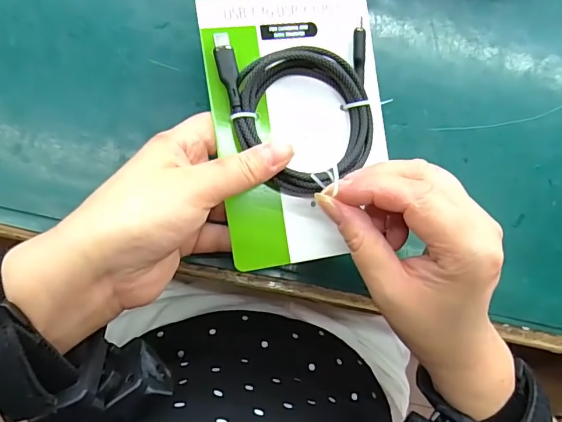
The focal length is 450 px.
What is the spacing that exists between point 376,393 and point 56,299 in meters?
0.309

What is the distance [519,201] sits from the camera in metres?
0.328

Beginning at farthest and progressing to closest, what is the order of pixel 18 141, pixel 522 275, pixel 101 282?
pixel 522 275, pixel 18 141, pixel 101 282

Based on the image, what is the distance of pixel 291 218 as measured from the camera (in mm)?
257

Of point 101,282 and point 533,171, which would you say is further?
point 533,171

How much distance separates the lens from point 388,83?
0.320m

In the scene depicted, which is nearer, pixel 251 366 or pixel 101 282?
pixel 101 282

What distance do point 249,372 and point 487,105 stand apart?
0.851 feet

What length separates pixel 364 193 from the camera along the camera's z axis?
0.701 ft

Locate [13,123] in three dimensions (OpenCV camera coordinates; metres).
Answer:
(-0.169, -0.055, 0.281)

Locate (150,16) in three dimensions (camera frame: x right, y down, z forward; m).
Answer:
(-0.087, -0.130, 0.298)

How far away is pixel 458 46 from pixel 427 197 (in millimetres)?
182

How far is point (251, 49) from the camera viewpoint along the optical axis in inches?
9.85

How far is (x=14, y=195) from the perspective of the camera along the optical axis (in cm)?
27.8

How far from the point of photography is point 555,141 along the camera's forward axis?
34.0 centimetres

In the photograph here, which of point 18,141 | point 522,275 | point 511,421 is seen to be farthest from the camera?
point 522,275

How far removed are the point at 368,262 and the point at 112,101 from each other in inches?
7.73

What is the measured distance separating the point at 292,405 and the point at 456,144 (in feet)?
0.701

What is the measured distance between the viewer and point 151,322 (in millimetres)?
400

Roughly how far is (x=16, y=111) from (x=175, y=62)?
0.105 metres

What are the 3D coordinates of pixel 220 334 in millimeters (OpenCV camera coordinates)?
(-51, 105, 377)

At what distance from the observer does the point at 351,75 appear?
0.815ft

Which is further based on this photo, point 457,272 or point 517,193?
point 517,193
